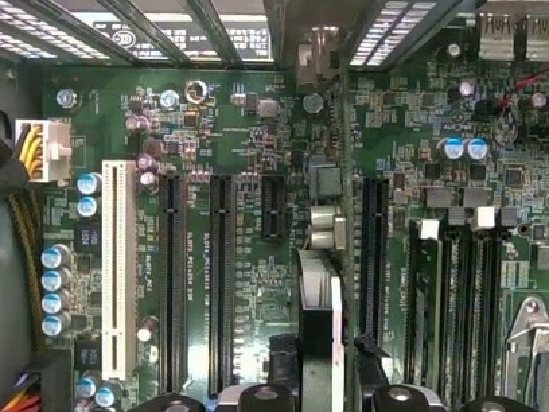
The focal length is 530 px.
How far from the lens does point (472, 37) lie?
0.20m

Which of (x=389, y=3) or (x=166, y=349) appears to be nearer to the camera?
(x=389, y=3)

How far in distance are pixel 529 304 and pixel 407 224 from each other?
2.42 inches

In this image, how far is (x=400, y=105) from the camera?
21.3cm

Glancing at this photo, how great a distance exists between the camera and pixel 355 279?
217 millimetres

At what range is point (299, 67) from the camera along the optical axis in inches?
7.57

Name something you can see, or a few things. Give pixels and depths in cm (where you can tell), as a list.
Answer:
- gpu (322,322)
- green motherboard (503,194): 21.4 cm

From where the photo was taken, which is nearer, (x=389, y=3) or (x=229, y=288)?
(x=389, y=3)

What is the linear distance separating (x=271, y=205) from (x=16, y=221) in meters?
0.10

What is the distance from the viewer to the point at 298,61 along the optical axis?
0.626 feet

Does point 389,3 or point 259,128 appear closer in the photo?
point 389,3

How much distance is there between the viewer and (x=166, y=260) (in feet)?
0.72

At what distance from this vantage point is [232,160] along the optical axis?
0.22 m

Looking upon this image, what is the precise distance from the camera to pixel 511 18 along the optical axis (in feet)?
0.62

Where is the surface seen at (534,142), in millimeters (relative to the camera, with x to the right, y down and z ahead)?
(107, -26, 211)

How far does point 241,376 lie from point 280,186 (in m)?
0.08

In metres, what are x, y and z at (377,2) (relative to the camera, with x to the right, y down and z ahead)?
(0.024, -0.048, 0.121)

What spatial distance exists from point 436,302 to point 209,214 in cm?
10.0
